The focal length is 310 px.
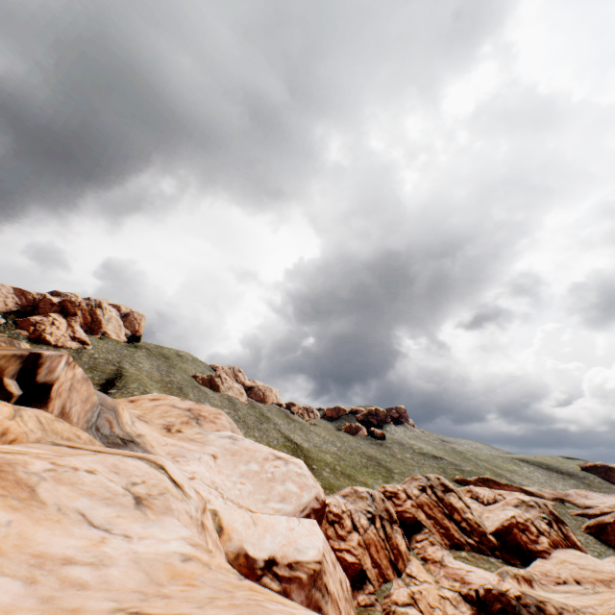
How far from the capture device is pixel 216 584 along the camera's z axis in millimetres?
4301

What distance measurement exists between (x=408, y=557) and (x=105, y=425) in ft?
127

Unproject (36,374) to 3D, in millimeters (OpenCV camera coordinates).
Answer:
(-8969, 2214, 10195)

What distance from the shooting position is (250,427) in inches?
2825

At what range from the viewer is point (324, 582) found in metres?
10.1

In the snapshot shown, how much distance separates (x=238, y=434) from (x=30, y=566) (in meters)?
21.9

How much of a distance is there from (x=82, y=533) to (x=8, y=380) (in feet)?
25.3

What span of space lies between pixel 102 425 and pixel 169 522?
32.2ft

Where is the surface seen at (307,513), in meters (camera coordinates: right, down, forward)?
(-0.03, 11.03, 16.45)

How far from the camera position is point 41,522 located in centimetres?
460

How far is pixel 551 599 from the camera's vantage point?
97.1 feet

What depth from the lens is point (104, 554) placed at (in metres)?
4.34

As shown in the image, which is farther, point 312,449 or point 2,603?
point 312,449

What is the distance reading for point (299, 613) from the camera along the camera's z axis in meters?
3.69

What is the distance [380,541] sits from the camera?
113 feet

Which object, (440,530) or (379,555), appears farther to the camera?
(440,530)

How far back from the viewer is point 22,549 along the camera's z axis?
13.1ft

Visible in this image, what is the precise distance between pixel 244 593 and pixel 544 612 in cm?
4124

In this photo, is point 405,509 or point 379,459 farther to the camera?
point 379,459

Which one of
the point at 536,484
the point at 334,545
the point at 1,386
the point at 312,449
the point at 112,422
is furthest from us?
the point at 536,484

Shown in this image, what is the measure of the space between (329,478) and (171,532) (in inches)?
2292

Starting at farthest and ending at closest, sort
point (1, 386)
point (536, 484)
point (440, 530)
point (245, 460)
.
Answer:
point (536, 484), point (440, 530), point (245, 460), point (1, 386)

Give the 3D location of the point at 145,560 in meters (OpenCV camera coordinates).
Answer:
(-2.36, 3.69, 4.48)
